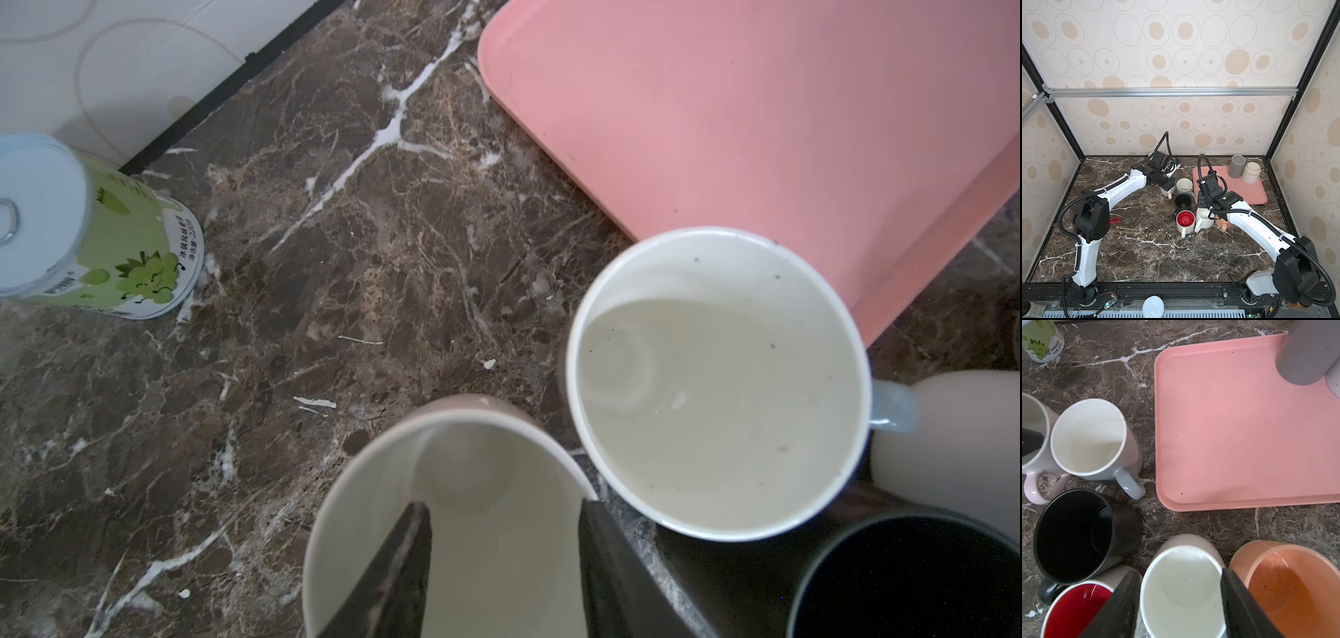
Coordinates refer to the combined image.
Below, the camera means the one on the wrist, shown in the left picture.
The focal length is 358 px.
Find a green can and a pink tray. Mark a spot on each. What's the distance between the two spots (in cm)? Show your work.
Green can: pixel (110, 238), depth ≈ 17.4 cm
Pink tray: pixel (772, 137), depth ≈ 20.8 cm
Difference in the image plane ≈ 35.4 cm
Depth difference = 20.8 - 17.4 = 3.4 cm
Distance = sqrt(difference in the image plane^2 + depth difference^2) = sqrt(35.4^2 + 3.4^2) = 35.6 cm
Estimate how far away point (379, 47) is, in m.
0.236
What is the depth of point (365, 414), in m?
0.205
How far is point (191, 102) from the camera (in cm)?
26.1
